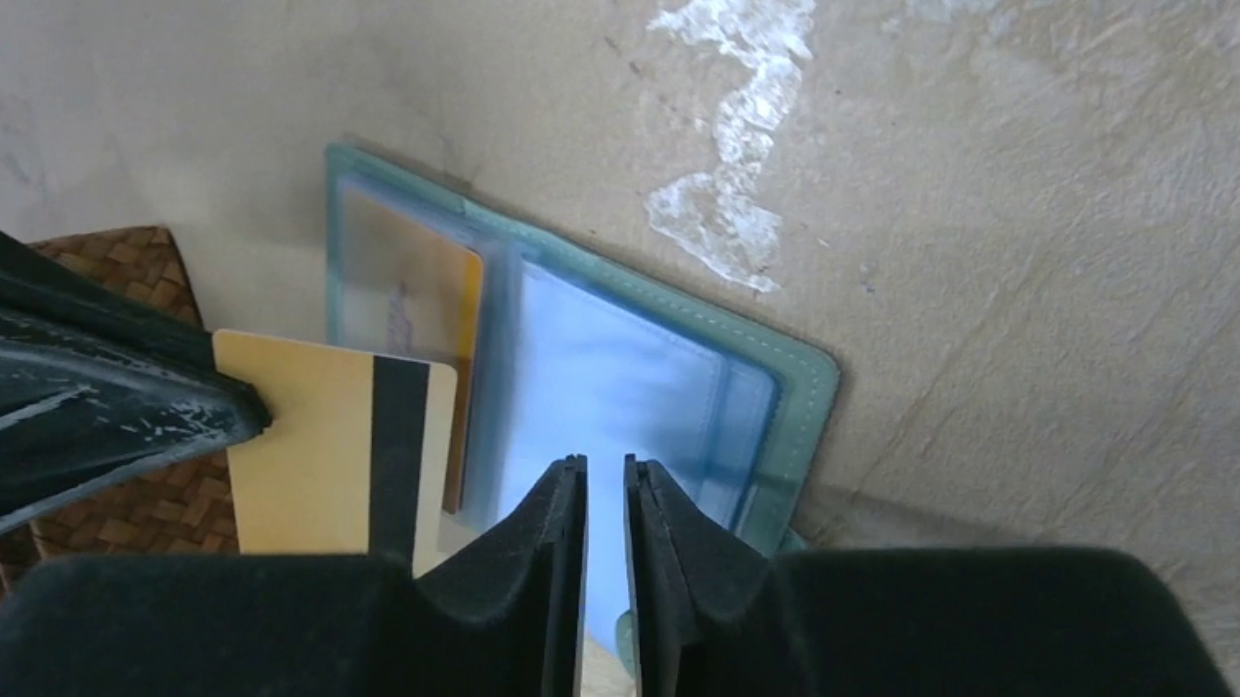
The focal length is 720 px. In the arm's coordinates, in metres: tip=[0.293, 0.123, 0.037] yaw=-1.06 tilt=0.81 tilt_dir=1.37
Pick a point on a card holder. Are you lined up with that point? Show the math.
Card holder: at (620, 369)
Going straight down, the gripper lands at: (660, 452)
Error right in the picture ~ -0.011 m
Error up in the picture ~ 0.018 m
Picture right, in the arm's axes = (cos(yaw), sin(yaw)) = (cos(-1.06), sin(-1.06)) = (0.489, -0.872)
Picture up, in the arm's axes = (-sin(yaw), cos(yaw)) = (0.872, 0.489)
Move = error right * picture right + error up * picture up = -0.011 * (0.489, -0.872) + 0.018 * (0.872, 0.489) = (0.010, 0.018) m
Goal = tip + move = (0.293, 0.123) + (0.010, 0.018) = (0.303, 0.141) m
Length of the move = sqrt(0.010**2 + 0.018**2) = 0.021 m
Lined up (within 0.02 m)? 0.021 >= 0.02, so no
